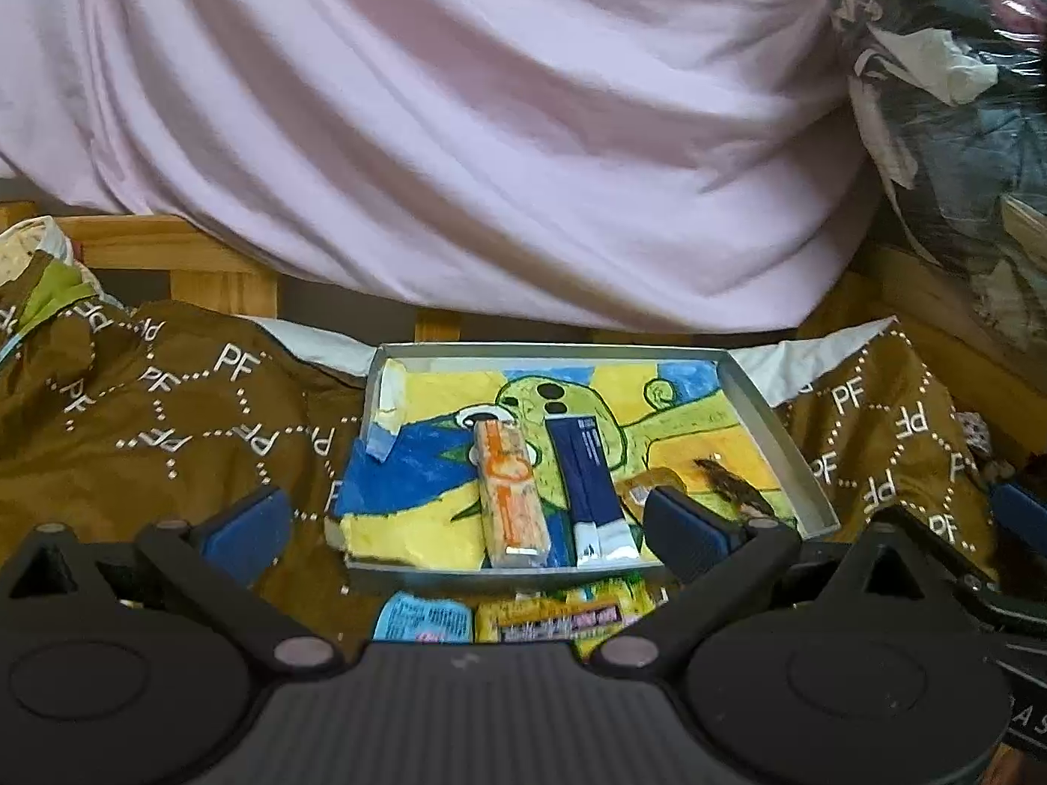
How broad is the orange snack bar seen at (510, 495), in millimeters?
40 millimeters.
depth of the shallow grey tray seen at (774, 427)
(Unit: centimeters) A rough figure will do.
44 centimeters.
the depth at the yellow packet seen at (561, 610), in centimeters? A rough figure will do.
30 centimeters.
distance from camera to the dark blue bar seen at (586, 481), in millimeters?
412 millimeters.
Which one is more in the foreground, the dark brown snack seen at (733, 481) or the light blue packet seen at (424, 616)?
The light blue packet.
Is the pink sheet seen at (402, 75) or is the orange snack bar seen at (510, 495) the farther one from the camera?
The pink sheet.
